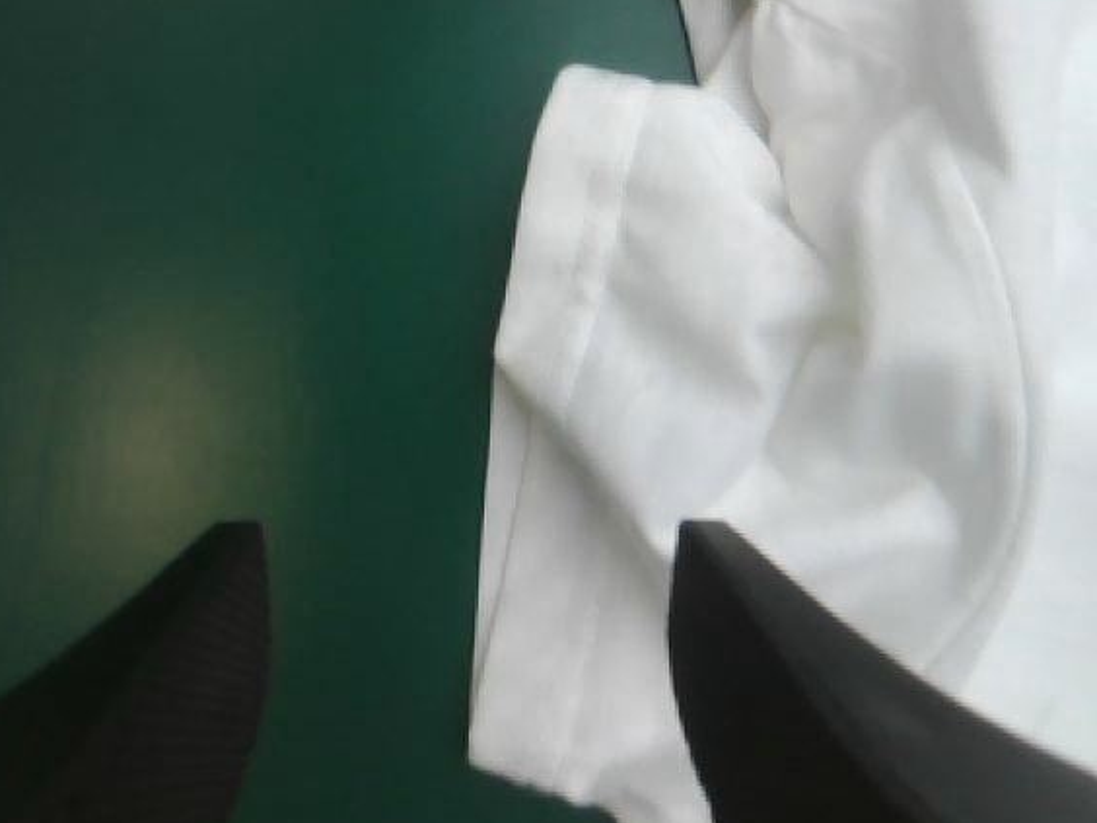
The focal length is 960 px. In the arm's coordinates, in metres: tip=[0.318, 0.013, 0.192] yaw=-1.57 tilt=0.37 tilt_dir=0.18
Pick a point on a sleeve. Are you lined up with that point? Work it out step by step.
Sleeve: at (582, 405)
Going straight down, the gripper lands at: (504, 461)
Offset right in the picture ~ 0.019 m
Offset up in the picture ~ 0.014 m
Picture right, in the arm's axes = (cos(yaw), sin(yaw)) = (cos(-1.57), sin(-1.57)) = (0.001, -1.000)
Picture up, in the arm's axes = (-sin(yaw), cos(yaw)) = (1.000, 0.001)
Move = offset right * picture right + offset up * picture up = 0.019 * (0.001, -1.000) + 0.014 * (1.000, 0.001) = (0.014, -0.019) m
Target = tip + move = (0.318, 0.013) + (0.014, -0.019) = (0.332, -0.006) m
Length of the move = sqrt(0.014**2 + (-0.019)**2) = 0.024 m
Lined up (within 0.02 m)? 0.024 >= 0.02, so no
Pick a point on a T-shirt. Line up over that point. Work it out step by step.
T-shirt: at (901, 308)
Going straight down, the gripper lands at: (504, 461)
Offset right in the picture ~ 0.086 m
Offset up in the picture ~ 0.035 m
Picture right, in the arm's axes = (cos(yaw), sin(yaw)) = (cos(-1.57), sin(-1.57)) = (0.001, -1.000)
Picture up, in the arm's axes = (-sin(yaw), cos(yaw)) = (1.000, 0.001)
Move = offset right * picture right + offset up * picture up = 0.086 * (0.001, -1.000) + 0.035 * (1.000, 0.001) = (0.035, -0.086) m
Target = tip + move = (0.318, 0.013) + (0.035, -0.086) = (0.353, -0.073) m
Length of the move = sqrt(0.035**2 + (-0.086)**2) = 0.093 m
Lined up before moving (within 0.02 m)? 0.093 >= 0.02, so no
